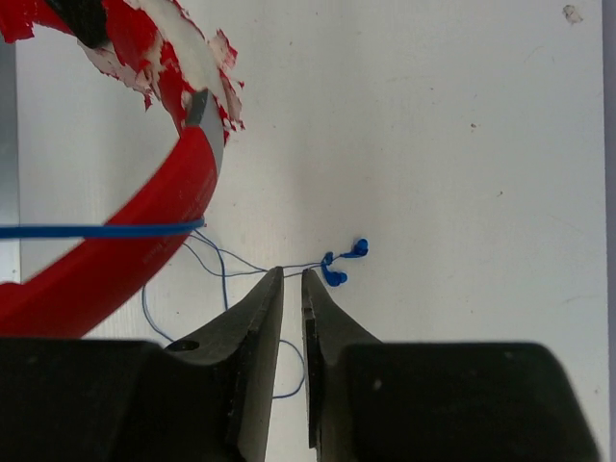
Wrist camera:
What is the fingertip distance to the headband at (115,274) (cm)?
7.3

